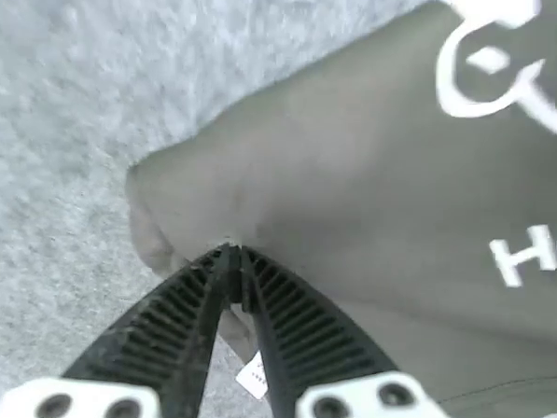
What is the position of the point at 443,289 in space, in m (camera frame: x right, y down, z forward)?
(0.061, 0.030, 0.161)

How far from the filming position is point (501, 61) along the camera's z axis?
13.1cm

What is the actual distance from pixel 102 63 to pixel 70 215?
2.47 inches

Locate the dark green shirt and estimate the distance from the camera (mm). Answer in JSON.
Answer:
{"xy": [346, 216], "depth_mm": 153}

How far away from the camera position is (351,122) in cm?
14.2

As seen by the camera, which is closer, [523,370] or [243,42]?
[243,42]

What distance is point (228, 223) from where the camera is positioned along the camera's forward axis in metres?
0.16

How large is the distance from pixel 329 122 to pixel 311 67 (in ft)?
0.06

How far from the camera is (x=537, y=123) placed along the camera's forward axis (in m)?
0.14

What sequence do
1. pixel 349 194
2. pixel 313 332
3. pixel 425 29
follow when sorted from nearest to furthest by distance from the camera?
pixel 313 332 → pixel 425 29 → pixel 349 194

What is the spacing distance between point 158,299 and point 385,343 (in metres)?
0.10

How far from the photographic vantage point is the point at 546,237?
156mm

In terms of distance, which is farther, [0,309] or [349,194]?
[0,309]

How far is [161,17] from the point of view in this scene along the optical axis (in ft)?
0.42

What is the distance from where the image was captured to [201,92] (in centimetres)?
13.9

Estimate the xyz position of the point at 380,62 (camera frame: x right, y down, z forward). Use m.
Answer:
(0.032, -0.046, 0.133)

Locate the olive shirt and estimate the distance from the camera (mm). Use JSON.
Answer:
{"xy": [346, 171], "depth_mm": 146}

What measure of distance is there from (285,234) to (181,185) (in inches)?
1.67

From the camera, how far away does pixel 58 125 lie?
0.15 metres
